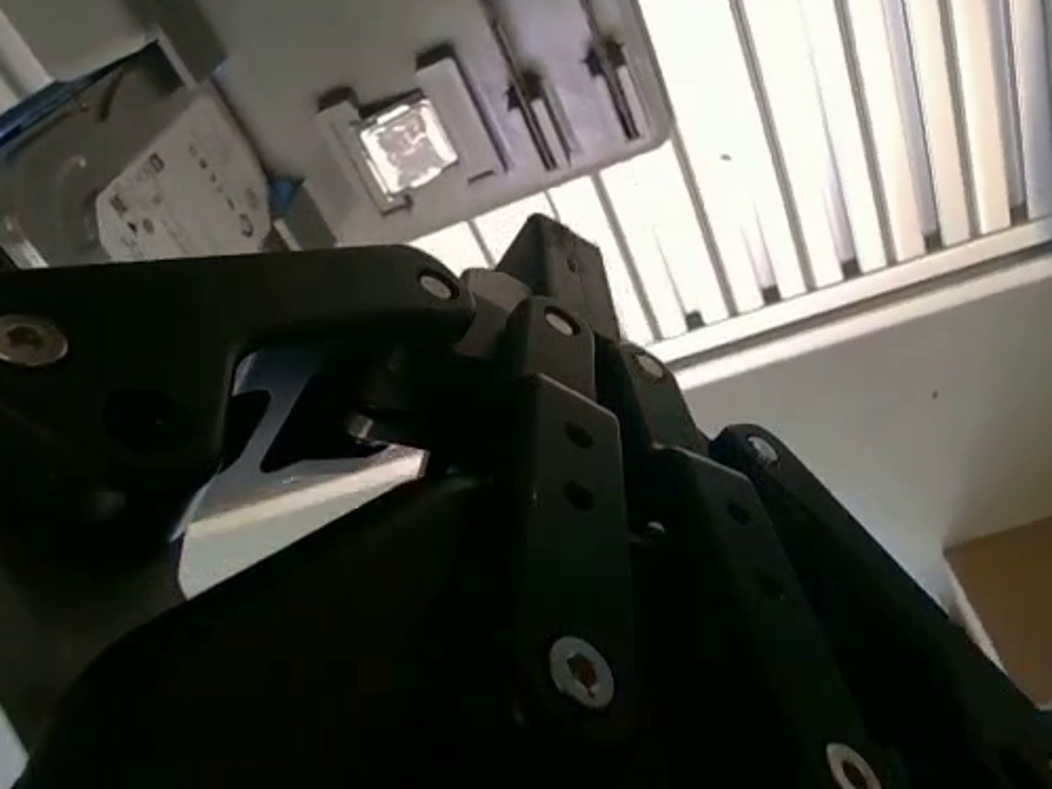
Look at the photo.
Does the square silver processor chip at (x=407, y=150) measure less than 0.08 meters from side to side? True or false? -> true
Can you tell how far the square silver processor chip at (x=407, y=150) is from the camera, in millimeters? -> The estimated depth of the square silver processor chip at (x=407, y=150) from the camera is 356 millimeters.
